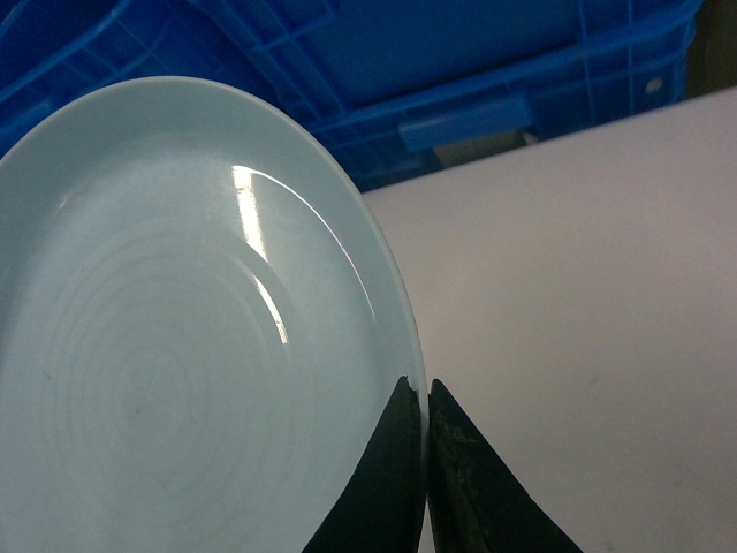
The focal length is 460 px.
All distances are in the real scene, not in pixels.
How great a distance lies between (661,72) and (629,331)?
18.8 centimetres

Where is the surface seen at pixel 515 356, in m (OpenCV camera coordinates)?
(0.086, 0.043, 0.286)

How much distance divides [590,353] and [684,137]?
157mm

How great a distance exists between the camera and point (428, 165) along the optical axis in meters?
0.43

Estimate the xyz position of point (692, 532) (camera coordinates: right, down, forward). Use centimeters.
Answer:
(14.5, 11.3, 21.1)

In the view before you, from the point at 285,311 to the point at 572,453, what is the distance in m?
0.20

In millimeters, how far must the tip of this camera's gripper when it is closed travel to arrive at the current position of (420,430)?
18

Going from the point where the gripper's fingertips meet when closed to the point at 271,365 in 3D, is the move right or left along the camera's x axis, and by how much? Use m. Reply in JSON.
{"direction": "left", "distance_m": 0.037}

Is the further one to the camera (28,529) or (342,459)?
(28,529)

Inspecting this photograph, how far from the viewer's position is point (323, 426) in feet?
0.38

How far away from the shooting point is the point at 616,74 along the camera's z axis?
31.5 centimetres

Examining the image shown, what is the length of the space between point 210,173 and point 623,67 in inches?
11.90

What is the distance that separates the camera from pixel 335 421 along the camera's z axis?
114 millimetres

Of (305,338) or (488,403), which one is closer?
(305,338)

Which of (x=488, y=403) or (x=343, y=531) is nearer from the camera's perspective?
(x=343, y=531)

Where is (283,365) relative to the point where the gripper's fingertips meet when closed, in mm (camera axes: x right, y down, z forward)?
(-33, -2, 19)

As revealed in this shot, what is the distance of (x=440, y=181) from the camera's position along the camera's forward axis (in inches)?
14.77

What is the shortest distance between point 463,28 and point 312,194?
0.817 feet

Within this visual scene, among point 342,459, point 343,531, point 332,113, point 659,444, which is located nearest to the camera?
point 343,531

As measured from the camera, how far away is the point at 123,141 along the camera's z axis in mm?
139

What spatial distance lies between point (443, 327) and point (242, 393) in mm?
211

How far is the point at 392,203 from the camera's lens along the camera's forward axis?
0.39 meters

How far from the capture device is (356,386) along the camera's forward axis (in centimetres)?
11.3

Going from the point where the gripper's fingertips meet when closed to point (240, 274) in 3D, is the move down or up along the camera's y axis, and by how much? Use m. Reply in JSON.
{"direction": "up", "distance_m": 0.026}

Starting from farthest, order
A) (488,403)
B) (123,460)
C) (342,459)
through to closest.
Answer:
1. (488,403)
2. (123,460)
3. (342,459)

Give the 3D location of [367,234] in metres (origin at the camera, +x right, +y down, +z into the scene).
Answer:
(-0.002, -0.011, 0.101)

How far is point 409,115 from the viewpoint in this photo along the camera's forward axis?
370 mm
